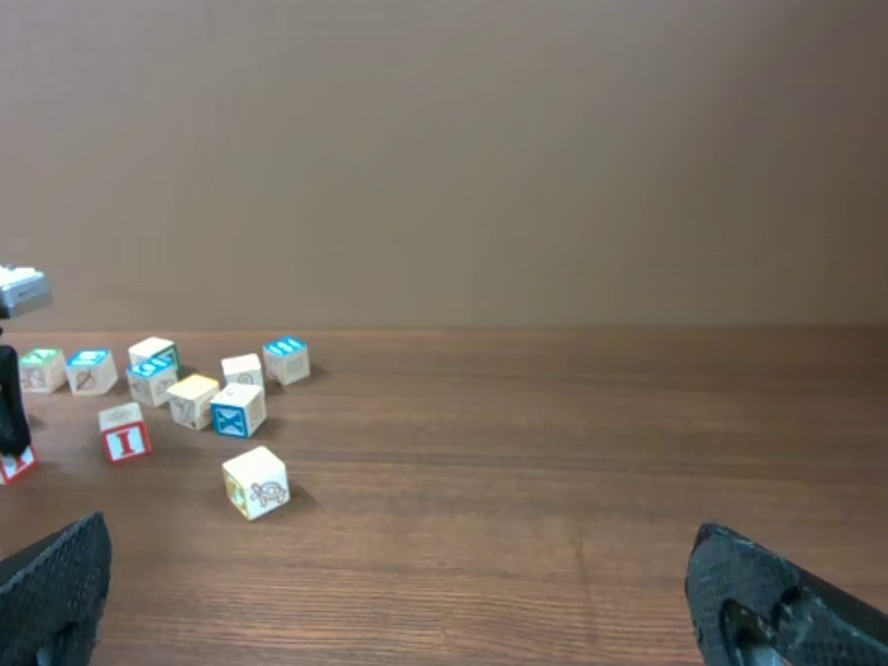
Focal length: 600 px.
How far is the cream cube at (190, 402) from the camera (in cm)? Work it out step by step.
Physical span ≈ 4.1 cm
Opposite edges: (185, 424), (197, 374)
Span in the image = √((197 − 185)² + (424 − 374)²) = 51 px
Depth = focal length × physical span / span in the image = 600 × 4.1 / 51 = 48.2 cm
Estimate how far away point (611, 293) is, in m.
0.62
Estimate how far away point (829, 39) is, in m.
0.52
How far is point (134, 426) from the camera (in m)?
0.43
